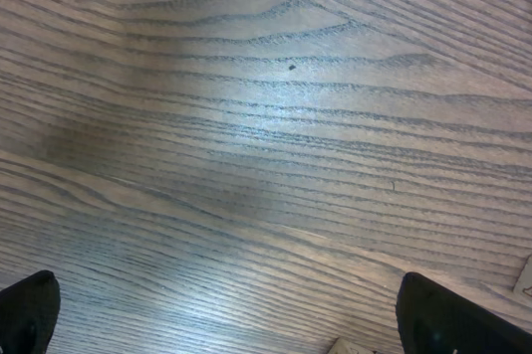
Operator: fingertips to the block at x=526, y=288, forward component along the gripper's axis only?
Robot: 9.3 cm
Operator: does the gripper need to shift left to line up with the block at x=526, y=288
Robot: No
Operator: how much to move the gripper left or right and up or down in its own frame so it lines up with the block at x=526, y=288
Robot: Right: 20.7 cm and down: 9.4 cm
